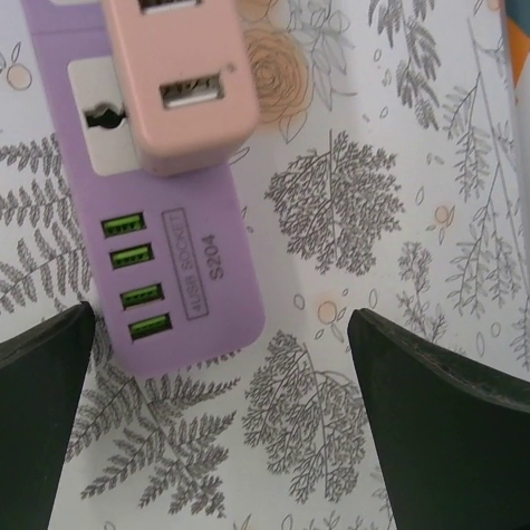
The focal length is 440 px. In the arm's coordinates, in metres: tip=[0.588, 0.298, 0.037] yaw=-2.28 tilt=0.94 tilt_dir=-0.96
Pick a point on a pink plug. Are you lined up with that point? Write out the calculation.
Pink plug: at (180, 53)
Spot straight below the gripper: (220, 316)
Error right in the image ~ -0.028 m
Error up in the image ~ 0.057 m
Image right, in the arm's axes = (cos(yaw), sin(yaw)) = (cos(-2.28), sin(-2.28)) = (-0.651, -0.759)
Image up, in the arm's axes = (-sin(yaw), cos(yaw)) = (0.759, -0.651)
Move = error right * image right + error up * image up = -0.028 * (-0.651, -0.759) + 0.057 * (0.759, -0.651) = (0.061, -0.016) m
New position = tip + move = (0.588, 0.298) + (0.061, -0.016) = (0.649, 0.282) m
Length of the move = sqrt(0.061**2 + (-0.016)**2) = 0.063 m
Lined up (within 0.02 m)? 0.063 >= 0.02, so no
